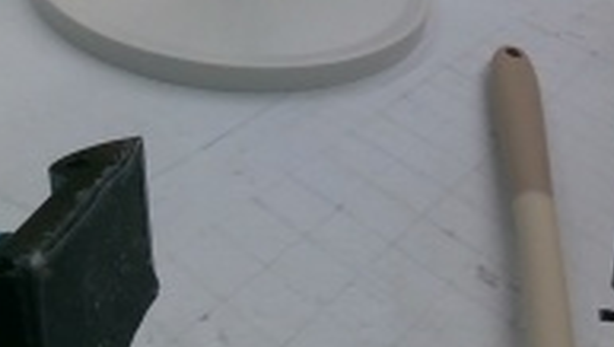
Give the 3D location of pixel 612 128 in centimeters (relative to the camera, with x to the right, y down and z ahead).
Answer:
(14.1, -2.0, 31.4)

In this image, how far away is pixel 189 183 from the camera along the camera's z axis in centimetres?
25.1

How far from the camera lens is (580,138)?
0.305 meters

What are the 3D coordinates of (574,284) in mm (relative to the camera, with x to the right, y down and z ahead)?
(93, 39, 239)

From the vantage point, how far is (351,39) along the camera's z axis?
1.050 feet

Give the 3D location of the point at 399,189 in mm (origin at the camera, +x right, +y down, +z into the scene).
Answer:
(35, 6, 264)

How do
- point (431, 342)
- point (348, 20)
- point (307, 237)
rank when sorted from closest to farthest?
point (431, 342), point (307, 237), point (348, 20)

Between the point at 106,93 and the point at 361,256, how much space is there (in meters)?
0.127

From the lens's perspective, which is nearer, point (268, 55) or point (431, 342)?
point (431, 342)

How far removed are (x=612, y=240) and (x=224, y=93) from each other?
0.165 m

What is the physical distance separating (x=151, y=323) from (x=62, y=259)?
0.140 meters

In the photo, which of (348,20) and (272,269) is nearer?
(272,269)

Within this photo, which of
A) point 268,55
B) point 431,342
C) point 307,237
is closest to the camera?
point 431,342

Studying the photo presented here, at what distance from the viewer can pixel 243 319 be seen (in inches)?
8.28

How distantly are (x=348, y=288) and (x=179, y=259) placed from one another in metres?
0.055

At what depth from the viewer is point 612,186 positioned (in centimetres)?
28.2

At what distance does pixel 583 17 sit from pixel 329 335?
0.280 m

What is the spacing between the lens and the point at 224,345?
0.667 feet

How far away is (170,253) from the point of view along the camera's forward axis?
8.90 inches

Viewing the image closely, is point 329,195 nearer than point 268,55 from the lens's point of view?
Yes

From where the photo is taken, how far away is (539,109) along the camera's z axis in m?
0.293

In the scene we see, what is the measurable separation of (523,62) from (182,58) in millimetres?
155

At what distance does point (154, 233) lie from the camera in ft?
0.759
